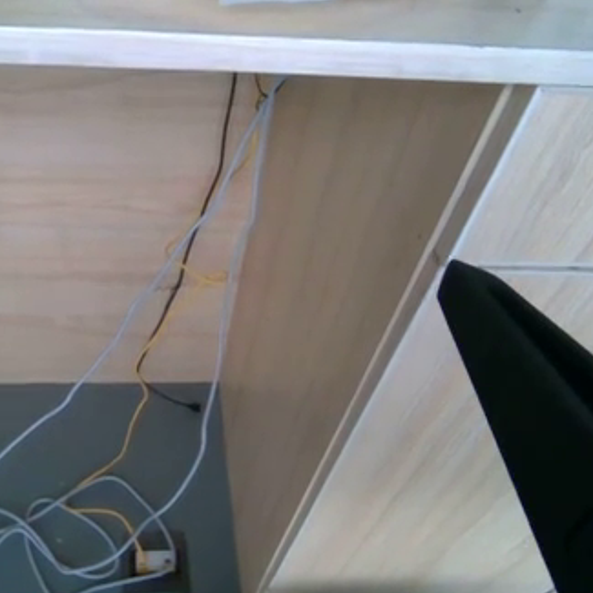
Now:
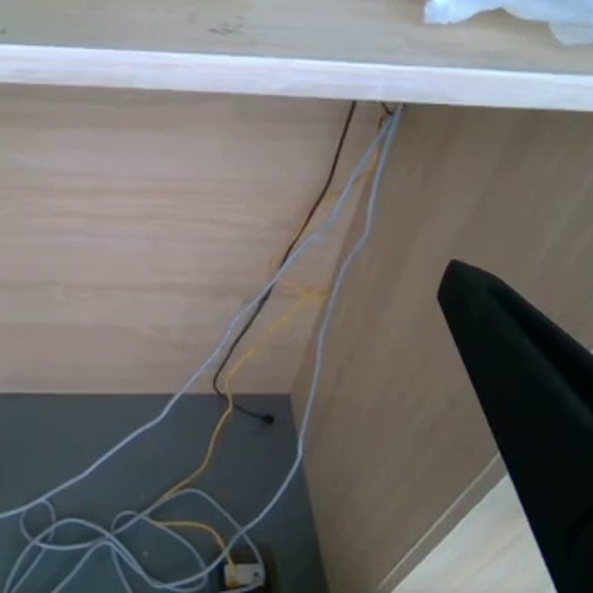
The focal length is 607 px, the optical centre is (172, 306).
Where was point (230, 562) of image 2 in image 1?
[140, 549]
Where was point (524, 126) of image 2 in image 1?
[352, 101]
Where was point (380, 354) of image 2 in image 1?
[268, 338]
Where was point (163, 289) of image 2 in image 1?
[73, 276]
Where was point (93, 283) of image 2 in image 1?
[2, 271]
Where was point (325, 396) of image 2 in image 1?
[237, 383]
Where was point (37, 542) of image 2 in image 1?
out of view
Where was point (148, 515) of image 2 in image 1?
[64, 502]
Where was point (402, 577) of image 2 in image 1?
[282, 560]
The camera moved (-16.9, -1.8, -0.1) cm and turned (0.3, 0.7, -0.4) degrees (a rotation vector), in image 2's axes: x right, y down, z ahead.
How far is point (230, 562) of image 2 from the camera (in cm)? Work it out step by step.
Same point in image 1: (140, 549)
Lens distortion: small
Without the rotation = (140, 549) rotated by (-0.3, -0.7, 0.4) degrees = (131, 553)
Shift in x = 131 - 230 = -99 px
Pixels from centre = 131 - 172 = -41 px
Depth = (focal length * move right - pixels from centre * move ahead) / shift = (607 * (-16.9) - (-41) * (-0.1)) / (-99) = (-10258.3 - 4.1) / (-99) = -10262.4 / (-99) = 103.7 cm
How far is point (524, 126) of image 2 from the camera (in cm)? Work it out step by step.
Same point in image 1: (352, 101)
Lens distortion: small
Without the rotation = (352, 101) rotated by (-0.3, -0.7, 0.4) degrees = (345, 106)
Shift in x = 345 - 524 = -179 px
Pixels from centre = 345 - 172 = 173 px
Depth = (focal length * move right - pixels from centre * move ahead) / shift = (607 * (-16.9) - 173 * (-0.1)) / (-179) = (-10258.3 - (-17.3)) / (-179) = -10241 / (-179) = 57.2 cm
